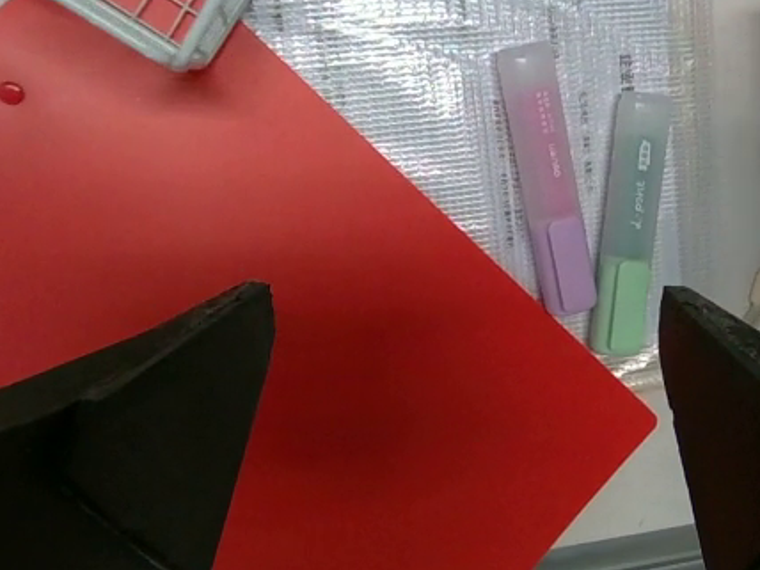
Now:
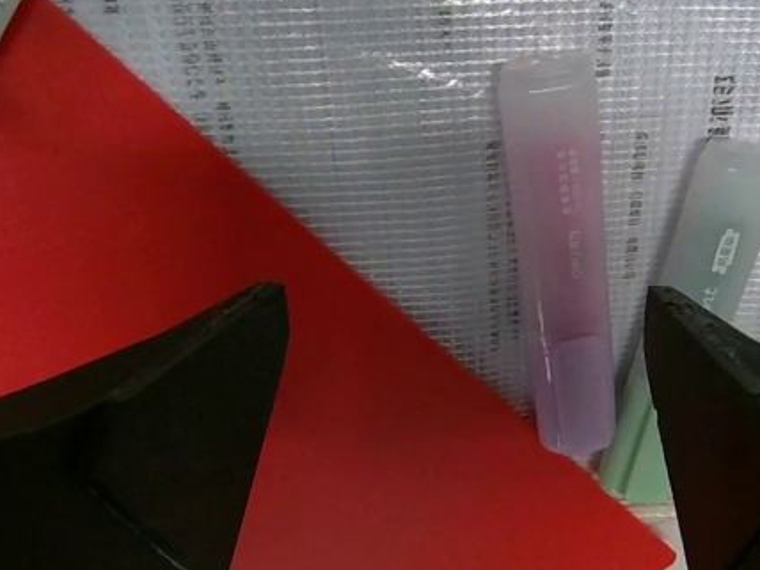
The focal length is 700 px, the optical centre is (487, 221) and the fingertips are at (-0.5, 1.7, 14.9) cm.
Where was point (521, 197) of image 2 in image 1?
[516, 130]
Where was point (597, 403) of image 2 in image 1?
[581, 271]
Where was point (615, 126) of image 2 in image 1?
[568, 88]
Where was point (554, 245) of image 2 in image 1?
[541, 157]
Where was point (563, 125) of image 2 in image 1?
[538, 81]
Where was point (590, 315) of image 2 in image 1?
[568, 204]
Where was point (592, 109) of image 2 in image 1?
[553, 76]
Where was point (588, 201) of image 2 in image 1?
[558, 126]
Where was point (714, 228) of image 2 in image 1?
[635, 141]
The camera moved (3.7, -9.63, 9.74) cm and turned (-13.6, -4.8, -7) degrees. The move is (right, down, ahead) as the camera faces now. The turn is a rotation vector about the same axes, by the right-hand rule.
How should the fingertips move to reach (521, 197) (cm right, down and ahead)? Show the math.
Same point in image 1: (516, 130)
Lens distortion: small
With the camera's turn undone = (516, 130) rotated by (13.6, 4.8, 7) degrees = (601, -41)
Disparity in y = -41 - 197 = -238 px
Pixels from centre = -41 - 221 = -262 px
Depth = (focal length * move down - pixels from centre * move ahead) / disparity = (700 * (-9.63) - (-262) * 9.74) / (-238) = (-6741 - (-2551.88)) / (-238) = -4189.12 / (-238) = 17.6 cm
Right of the camera = (x - centre x) * depth / focal length = (521 - 487) * 17.6 / 700 = 0.9 cm
Down from the camera = (y - centre y) * depth / focal length = (197 - 221) * 17.6 / 700 = -0.6 cm
From the fingertips = (right, down, depth) - fingertips = (0.9, -0.6, 17.6) - (-0.5, 1.7, 14.9) = (1.4, -2.3, 2.7) cm
Between the fingers? no
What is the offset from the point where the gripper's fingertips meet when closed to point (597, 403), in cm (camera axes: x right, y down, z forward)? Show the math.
Same point in image 1: (581, 271)
Lens distortion: small
With the camera's turn undone = (581, 271) rotated by (13.6, 4.8, 7) degrees = (646, 119)
Disparity in y = 119 - 403 = -284 px
Pixels from centre = 119 - 221 = -102 px
Depth = (focal length * move down - pixels from centre * move ahead) / disparity = (700 * (-9.63) - (-102) * 9.74) / (-284) = (-6741 - (-993.48)) / (-284) = -5747.52 / (-284) = 20.2 cm
Right of the camera = (x - centre x) * depth / focal length = (597 - 487) * 20.2 / 700 = 3.2 cm
Down from the camera = (y - centre y) * depth / focal length = (403 - 221) * 20.2 / 700 = 5.3 cm
From the fingertips = (right, down, depth) - fingertips = (3.2, 5.3, 20.2) - (-0.5, 1.7, 14.9) = (3.7, 3.6, 5.3) cm
Between the fingers? no
